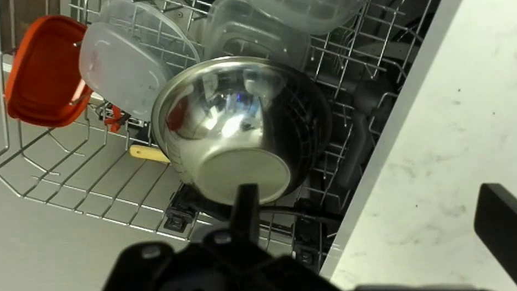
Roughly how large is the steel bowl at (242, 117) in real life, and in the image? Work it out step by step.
Actual span ≈ 24.1 cm
Opposite edges: (169, 81), (308, 170)
Span in the image = √((308 − 169)² + (170 − 81)²) = 165 px
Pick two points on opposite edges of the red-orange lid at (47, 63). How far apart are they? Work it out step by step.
Actual span ≈ 16.5 cm
Opposite edges: (47, 16), (47, 126)
Span in the image = 126 − 16 = 110 px
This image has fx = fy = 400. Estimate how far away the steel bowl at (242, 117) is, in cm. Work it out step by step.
Distance from the camera = focal length × actual span ÷ span in the image = 400 × 24.1 ÷ 165 = 58.4 cm
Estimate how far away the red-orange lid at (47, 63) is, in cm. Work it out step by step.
Distance from the camera = focal length × actual span ÷ span in the image = 400 × 16.5 ÷ 110 = 60.0 cm
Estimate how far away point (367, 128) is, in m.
0.656
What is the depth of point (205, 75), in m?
0.556
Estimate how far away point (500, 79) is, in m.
0.271
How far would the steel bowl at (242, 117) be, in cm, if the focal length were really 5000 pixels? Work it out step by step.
Distance from the camera = focal length × actual span ÷ span in the image = 5000 × 24.1 ÷ 165 = 730.3 cm
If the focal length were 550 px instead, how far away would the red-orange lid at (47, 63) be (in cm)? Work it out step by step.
Distance from the camera = focal length × actual span ÷ span in the image = 550 × 16.5 ÷ 110 = 82.5 cm
